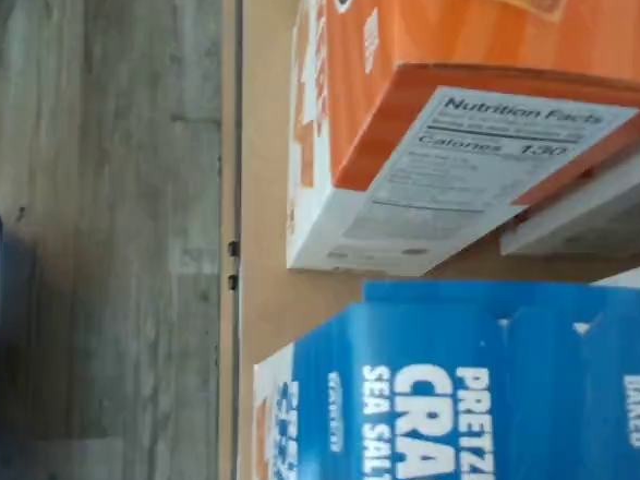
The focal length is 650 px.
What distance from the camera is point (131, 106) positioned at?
110.6 centimetres

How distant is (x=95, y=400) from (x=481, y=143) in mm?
925

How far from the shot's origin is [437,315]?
0.12 meters

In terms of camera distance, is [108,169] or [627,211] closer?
[627,211]

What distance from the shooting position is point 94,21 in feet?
3.72

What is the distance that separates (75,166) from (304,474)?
99.4 cm

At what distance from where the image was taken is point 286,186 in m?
0.35

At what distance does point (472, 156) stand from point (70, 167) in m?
0.99

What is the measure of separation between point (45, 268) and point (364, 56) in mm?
954

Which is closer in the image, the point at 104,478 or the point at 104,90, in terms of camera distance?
the point at 104,478

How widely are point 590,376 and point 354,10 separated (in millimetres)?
115

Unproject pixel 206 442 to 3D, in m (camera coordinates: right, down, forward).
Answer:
(-0.170, 0.304, 0.989)

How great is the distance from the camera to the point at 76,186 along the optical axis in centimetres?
105.6

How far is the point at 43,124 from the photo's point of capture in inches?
42.20

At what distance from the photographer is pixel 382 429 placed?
116mm

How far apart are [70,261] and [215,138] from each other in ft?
1.00

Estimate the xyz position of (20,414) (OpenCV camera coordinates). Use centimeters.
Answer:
(-43.3, 25.1, 95.9)

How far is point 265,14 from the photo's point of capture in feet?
1.23

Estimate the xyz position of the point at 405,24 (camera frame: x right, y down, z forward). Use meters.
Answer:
(0.018, -0.046, 0.142)

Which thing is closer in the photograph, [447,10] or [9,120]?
[447,10]

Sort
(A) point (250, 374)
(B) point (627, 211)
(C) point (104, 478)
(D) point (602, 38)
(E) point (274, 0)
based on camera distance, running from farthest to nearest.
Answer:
1. (C) point (104, 478)
2. (E) point (274, 0)
3. (A) point (250, 374)
4. (B) point (627, 211)
5. (D) point (602, 38)

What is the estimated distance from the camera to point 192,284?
1.05 metres

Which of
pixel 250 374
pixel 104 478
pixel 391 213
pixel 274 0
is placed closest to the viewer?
pixel 391 213
